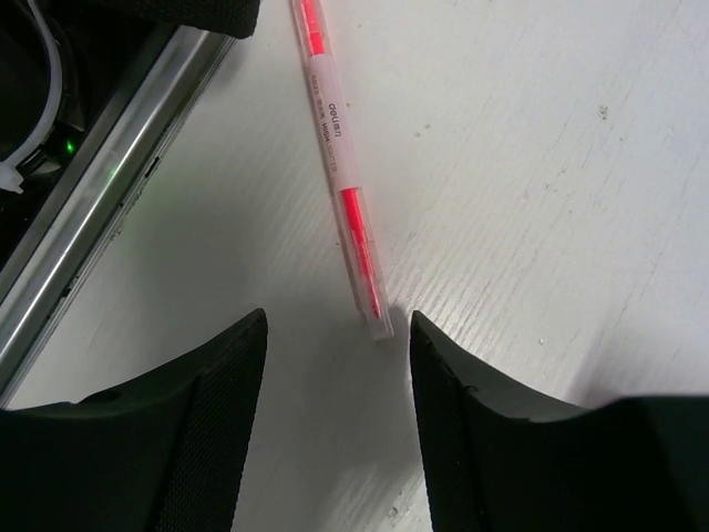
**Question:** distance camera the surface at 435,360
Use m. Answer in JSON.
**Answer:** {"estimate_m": 0.100}

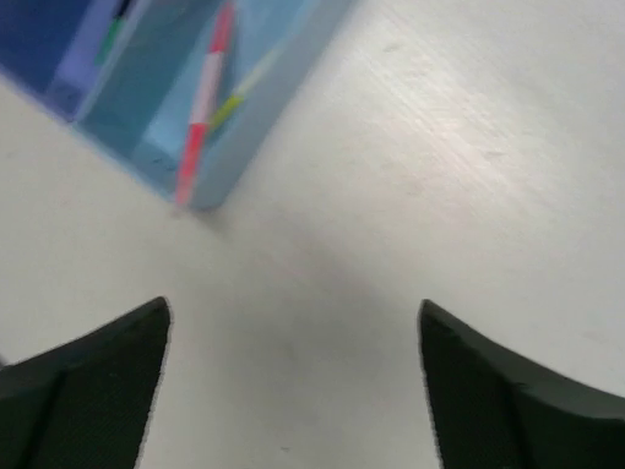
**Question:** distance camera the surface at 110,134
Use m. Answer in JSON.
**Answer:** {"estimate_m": 0.275}

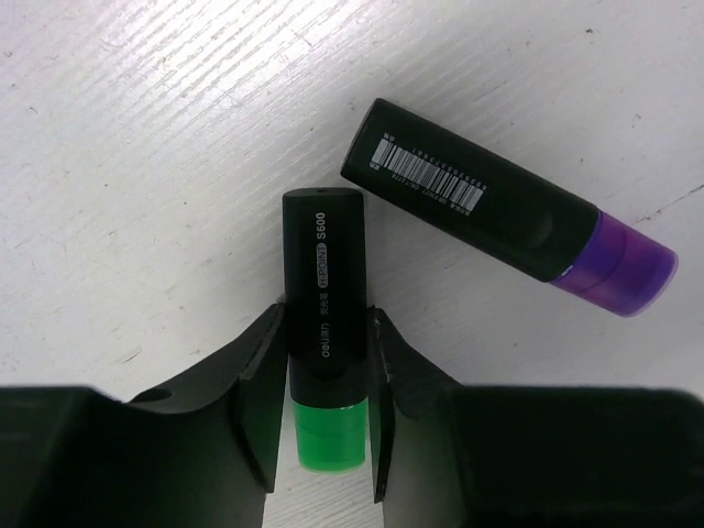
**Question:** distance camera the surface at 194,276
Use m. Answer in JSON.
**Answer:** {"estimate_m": 0.144}

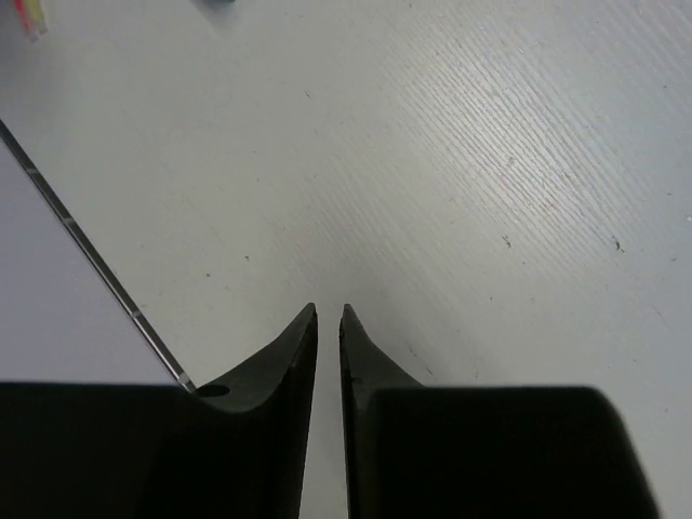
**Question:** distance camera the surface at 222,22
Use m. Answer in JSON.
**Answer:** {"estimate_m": 0.293}

